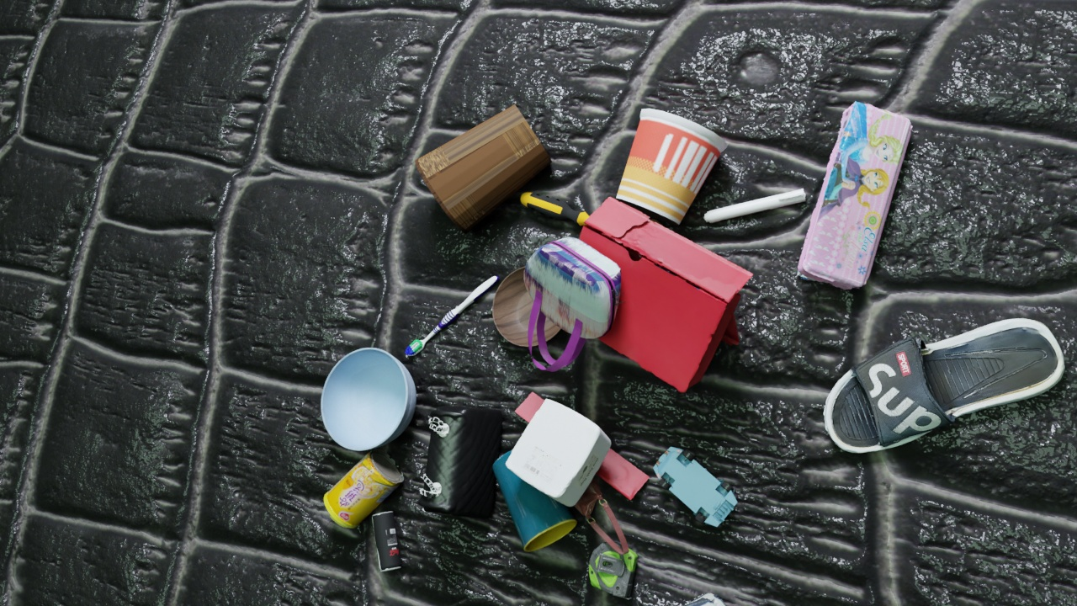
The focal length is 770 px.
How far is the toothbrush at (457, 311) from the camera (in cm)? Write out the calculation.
Opposite edges: (405, 356), (494, 275)
Physical size parallel to the image plane: about 18.2 cm
Size in pixels = sqrt((494 - 405)^2 + (356 - 275)^2) = 120 px
Distance from the camera = focal length * physical size / size in pixels = 770 * 18.2 / 120 = 116.8 cm
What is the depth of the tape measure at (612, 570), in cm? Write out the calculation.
Opposite edges: (588, 564), (633, 576)
Physical size parallel to the image plane: about 6.0 cm
Size in pixels = sqrt((633 - 588)^2 + (576 - 564)^2) = 47 px
Distance from the camera = focal length * physical size / size in pixels = 770 * 6.0 / 47 = 98.3 cm
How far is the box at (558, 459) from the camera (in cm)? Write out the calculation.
Opposite edges: (583, 415), (537, 490)
Physical size parallel to the image plane: about 11.3 cm
Size in pixels = sqrt((583 - 537)^2 + (490 - 415)^2) = 88 px
Distance from the camera = focal length * physical size / size in pixels = 770 * 11.3 / 88 = 98.9 cm
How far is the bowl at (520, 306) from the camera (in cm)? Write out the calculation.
Opposite edges: (510, 272), (550, 339)
Physical size parallel to the image plane: about 11.2 cm
Size in pixels = sqrt((550 - 510)^2 + (339 - 272)^2) = 78 px
Distance from the camera = focal length * physical size / size in pixels = 770 * 11.2 / 78 = 110.6 cm
